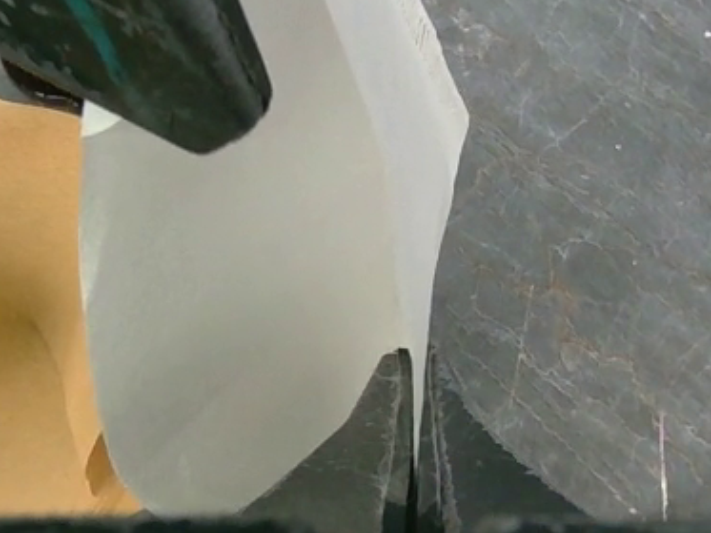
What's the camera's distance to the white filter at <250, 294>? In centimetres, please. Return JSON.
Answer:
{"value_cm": 14.0}
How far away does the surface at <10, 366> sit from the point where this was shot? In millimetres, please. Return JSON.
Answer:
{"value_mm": 246}
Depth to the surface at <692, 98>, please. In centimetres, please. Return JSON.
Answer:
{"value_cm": 44.0}
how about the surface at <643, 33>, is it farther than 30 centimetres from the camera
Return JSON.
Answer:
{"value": true}
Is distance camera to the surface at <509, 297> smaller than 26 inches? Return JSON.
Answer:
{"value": true}
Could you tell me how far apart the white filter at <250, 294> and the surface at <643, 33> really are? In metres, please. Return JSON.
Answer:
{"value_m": 0.377}
